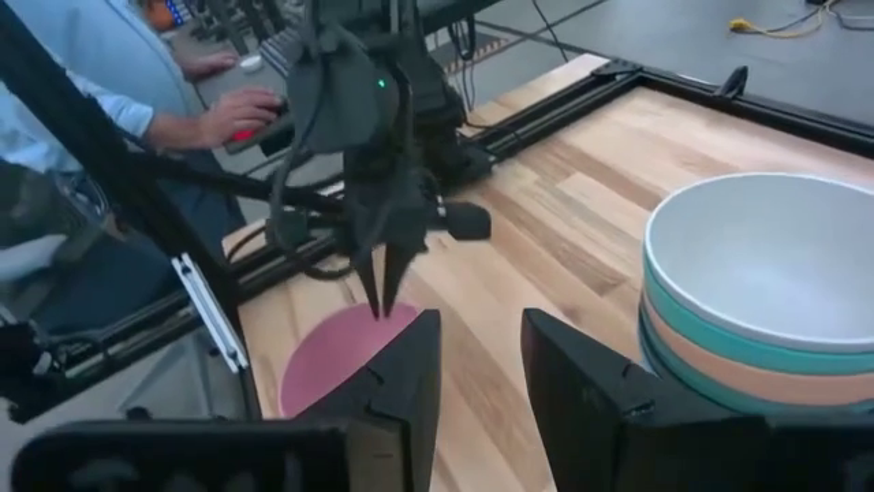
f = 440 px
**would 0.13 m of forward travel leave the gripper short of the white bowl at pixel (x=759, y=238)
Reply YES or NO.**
YES

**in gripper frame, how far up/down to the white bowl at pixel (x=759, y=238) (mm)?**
The up/down move of the end effector in its own frame that lines it up with the white bowl at pixel (x=759, y=238) is 48 mm down.

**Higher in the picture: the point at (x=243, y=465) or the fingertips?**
In the picture, the fingertips appear higher than the point at (x=243, y=465).

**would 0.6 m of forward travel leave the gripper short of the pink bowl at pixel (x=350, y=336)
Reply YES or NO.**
NO

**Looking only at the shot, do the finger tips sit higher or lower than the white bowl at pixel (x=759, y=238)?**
The finger tips are lower in the shot.

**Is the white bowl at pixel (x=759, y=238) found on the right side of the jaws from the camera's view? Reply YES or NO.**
YES

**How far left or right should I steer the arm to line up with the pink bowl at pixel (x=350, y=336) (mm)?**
For the pink bowl at pixel (x=350, y=336): 100 mm to the left.

